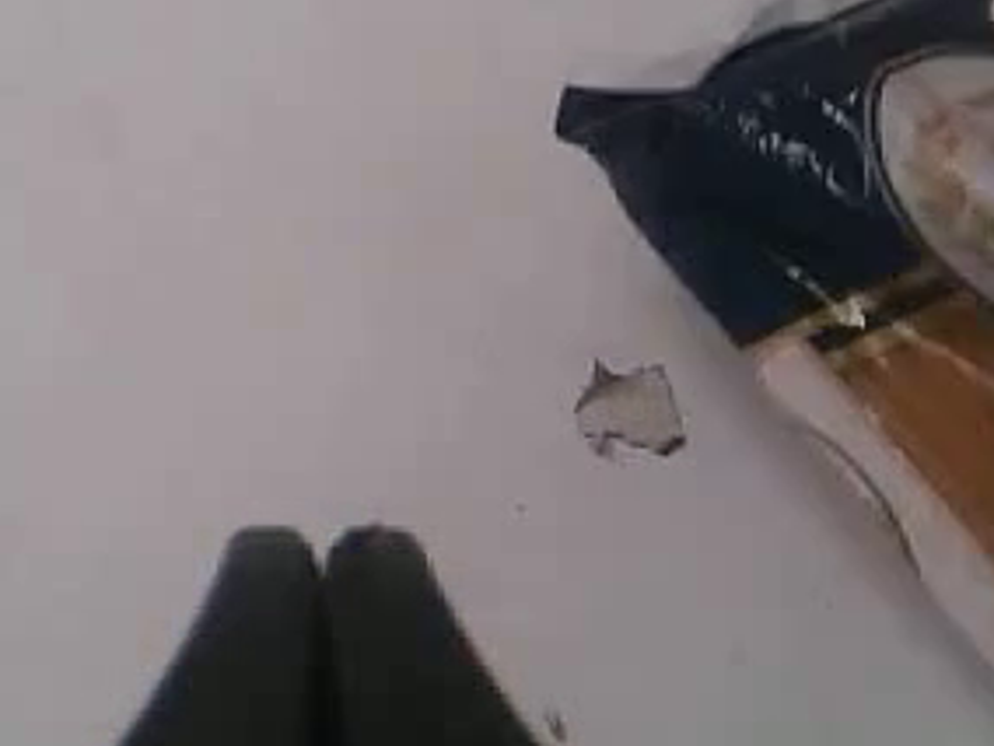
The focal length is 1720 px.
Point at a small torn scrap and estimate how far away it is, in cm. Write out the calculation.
Pixel: (628, 411)
Edge pixels: (575, 411), (673, 405)
Size in pixels = √((673 − 575)² + (411 − 405)²) = 98 px
Real size ≈ 1.9 cm
Distance = focal length × real size / size in pixels = 1720 × 1.9 / 98 = 33.3 cm
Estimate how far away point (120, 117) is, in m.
0.352
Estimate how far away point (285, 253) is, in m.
0.332
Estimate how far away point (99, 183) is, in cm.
33.7
